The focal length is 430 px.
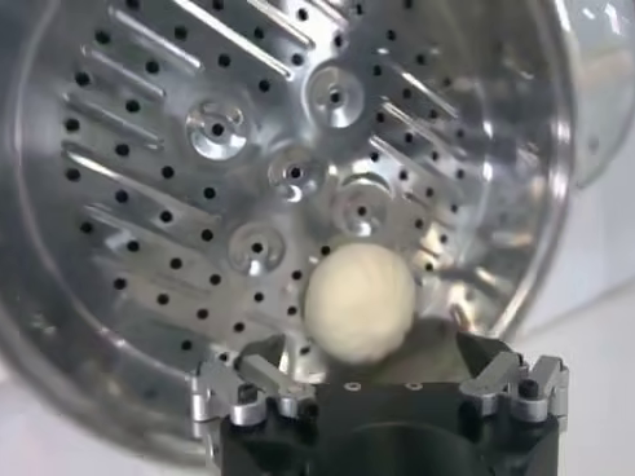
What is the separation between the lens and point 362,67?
264 mm

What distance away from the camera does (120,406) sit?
208 mm

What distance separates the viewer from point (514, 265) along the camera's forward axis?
26.2 cm

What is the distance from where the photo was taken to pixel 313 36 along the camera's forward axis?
0.252 meters

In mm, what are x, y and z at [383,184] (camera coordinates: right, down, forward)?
(45, -36, 284)

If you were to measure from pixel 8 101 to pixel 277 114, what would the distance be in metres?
0.128

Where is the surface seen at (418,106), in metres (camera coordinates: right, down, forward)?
(0.067, -0.087, 0.279)

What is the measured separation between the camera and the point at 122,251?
24.9 cm

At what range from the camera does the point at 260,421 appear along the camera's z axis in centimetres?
14.7

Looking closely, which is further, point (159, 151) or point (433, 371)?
point (433, 371)

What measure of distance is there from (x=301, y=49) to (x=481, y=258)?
0.581ft

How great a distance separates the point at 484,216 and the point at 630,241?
1.409 feet

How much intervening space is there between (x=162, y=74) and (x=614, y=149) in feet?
1.809

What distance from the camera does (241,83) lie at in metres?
0.246

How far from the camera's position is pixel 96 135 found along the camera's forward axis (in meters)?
0.231

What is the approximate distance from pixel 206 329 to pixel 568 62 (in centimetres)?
25.9

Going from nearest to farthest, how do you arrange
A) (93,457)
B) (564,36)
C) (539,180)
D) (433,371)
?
1. (564,36)
2. (539,180)
3. (433,371)
4. (93,457)

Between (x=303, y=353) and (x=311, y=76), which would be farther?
(x=303, y=353)

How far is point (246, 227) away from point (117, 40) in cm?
11.7

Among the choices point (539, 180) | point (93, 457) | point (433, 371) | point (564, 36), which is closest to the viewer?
point (564, 36)

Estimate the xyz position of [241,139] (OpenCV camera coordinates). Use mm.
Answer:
(-44, -57, 254)

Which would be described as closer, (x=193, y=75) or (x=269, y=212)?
(x=193, y=75)

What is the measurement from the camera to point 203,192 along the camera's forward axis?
25.5 cm
